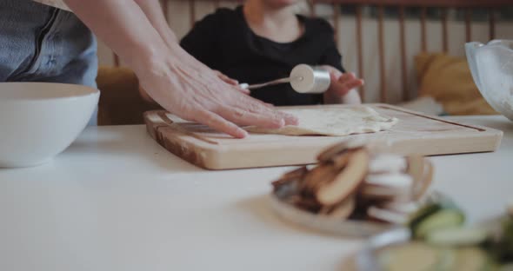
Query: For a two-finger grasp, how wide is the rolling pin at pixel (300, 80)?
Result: A gripper closing on the rolling pin at pixel (300, 80) needs an opening of about 4.5 centimetres.
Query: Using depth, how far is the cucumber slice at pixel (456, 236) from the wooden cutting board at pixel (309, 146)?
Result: The estimated distance from the wooden cutting board at pixel (309, 146) to the cucumber slice at pixel (456, 236) is 31.5 centimetres.
